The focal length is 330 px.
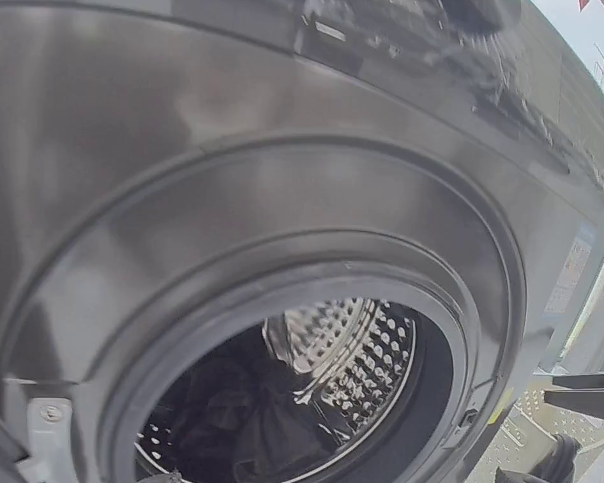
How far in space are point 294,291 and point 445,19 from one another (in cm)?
16.2

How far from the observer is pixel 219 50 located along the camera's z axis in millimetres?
127

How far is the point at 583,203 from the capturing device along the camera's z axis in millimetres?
257

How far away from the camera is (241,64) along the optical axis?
0.13 metres

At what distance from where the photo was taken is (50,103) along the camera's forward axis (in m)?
0.11

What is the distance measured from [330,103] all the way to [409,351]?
28.4 cm

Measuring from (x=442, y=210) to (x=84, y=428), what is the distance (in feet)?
0.83

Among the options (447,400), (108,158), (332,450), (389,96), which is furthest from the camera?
(332,450)

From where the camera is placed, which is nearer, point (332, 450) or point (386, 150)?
point (386, 150)

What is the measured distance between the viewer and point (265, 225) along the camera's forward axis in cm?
16.6

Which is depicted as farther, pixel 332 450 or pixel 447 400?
pixel 332 450

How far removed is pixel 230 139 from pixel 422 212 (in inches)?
4.71

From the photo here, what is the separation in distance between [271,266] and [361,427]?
0.32 metres

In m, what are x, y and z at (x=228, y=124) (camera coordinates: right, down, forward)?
(-0.031, -0.049, 0.139)

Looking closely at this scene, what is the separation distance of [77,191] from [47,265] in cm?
3.6

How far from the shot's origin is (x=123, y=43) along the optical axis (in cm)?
11.3

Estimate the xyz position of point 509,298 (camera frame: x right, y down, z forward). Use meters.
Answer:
(0.183, 0.045, 0.258)

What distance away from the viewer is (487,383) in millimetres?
298

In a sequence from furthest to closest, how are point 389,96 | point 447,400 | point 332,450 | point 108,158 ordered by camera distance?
1. point 332,450
2. point 447,400
3. point 389,96
4. point 108,158

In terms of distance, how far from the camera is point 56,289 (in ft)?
0.43

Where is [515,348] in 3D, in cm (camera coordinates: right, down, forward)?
(22.1, 10.3, 29.0)

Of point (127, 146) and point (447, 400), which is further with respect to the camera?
point (447, 400)

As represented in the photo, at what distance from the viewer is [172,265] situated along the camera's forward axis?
15.4cm
